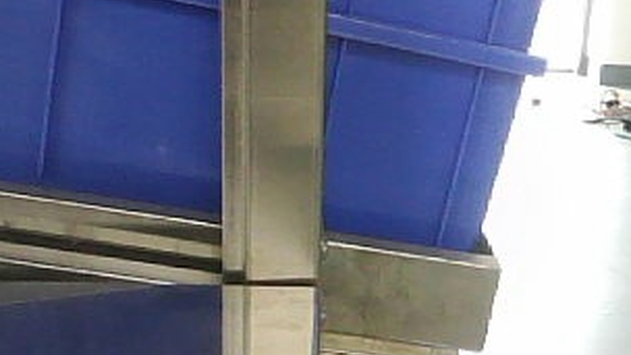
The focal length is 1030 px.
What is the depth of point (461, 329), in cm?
75.2
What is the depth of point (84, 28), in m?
0.709
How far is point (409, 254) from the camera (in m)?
0.740
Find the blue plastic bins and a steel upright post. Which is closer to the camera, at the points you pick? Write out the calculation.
Blue plastic bins: at (61, 5), depth ≈ 70.1 cm
Steel upright post: at (270, 5), depth ≈ 62.3 cm
Compare the depths: 62.3 < 70.1
Closer: steel upright post
